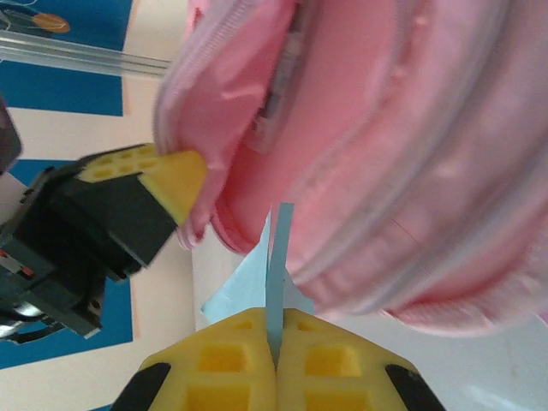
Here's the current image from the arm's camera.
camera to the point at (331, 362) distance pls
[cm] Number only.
7.3
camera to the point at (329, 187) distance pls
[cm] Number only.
18.9
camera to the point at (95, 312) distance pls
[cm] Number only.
17.2
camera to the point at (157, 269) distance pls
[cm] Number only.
79.5
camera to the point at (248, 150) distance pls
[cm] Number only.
24.1
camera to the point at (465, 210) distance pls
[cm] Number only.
15.1
